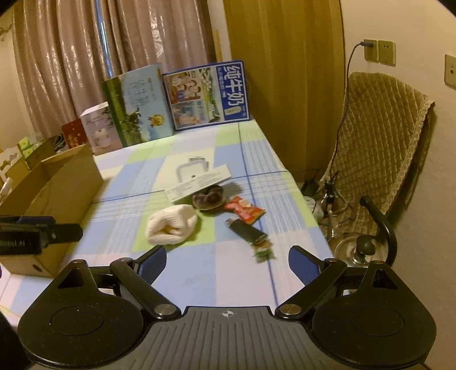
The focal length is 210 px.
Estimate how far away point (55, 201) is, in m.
0.335
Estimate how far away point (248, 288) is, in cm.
25.9
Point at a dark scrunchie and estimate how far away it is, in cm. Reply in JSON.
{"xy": [209, 196], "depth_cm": 37.5}
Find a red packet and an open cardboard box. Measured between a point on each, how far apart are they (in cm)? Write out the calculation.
Red packet: pixel (245, 212), depth ≈ 36.2 cm
Open cardboard box: pixel (54, 182), depth ≈ 33.6 cm
Difference in the image plane ≈ 39.4 cm
Depth difference = 36.2 - 33.6 = 2.6 cm
Distance = √(difference in the image plane² + depth difference²) = √(39.4² + 2.6²) = 39.5 cm
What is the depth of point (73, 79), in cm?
120.8
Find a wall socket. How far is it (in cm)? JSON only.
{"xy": [382, 51], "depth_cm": 46.2}
